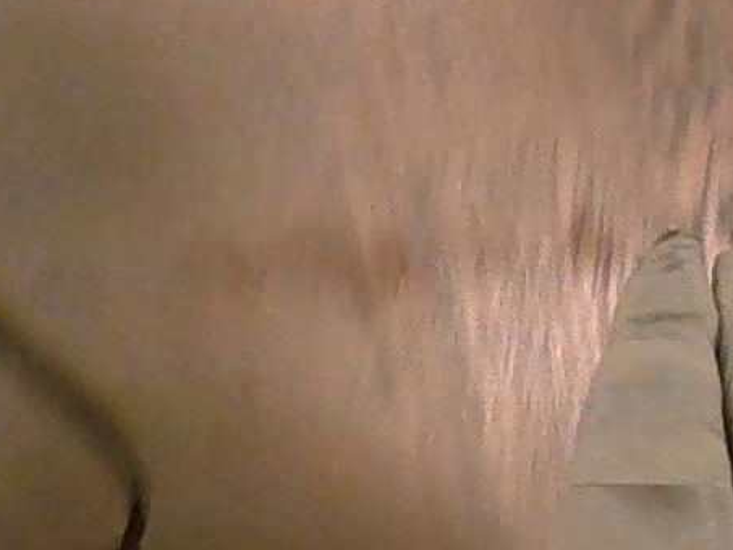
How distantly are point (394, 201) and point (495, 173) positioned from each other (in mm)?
45

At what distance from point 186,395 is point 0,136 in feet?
0.450

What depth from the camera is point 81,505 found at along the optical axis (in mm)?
556

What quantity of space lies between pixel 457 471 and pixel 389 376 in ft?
0.213

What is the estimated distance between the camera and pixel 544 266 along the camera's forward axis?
1.482ft

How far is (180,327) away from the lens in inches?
19.46

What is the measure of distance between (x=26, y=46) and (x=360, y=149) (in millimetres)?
129

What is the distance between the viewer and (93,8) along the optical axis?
427 mm

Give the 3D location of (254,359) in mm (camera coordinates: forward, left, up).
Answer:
(498, 48, -40)

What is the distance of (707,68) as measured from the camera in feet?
1.302

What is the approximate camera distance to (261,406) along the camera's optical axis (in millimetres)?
511

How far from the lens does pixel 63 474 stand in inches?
21.57

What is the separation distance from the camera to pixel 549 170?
1.410 ft

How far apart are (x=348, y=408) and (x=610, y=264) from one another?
0.477 feet

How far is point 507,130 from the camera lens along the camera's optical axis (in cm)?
42.4

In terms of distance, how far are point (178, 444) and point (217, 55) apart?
197 mm

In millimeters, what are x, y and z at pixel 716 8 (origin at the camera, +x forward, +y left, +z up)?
(385, -133, 103)

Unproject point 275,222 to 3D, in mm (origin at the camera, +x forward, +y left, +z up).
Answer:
(461, 35, 21)
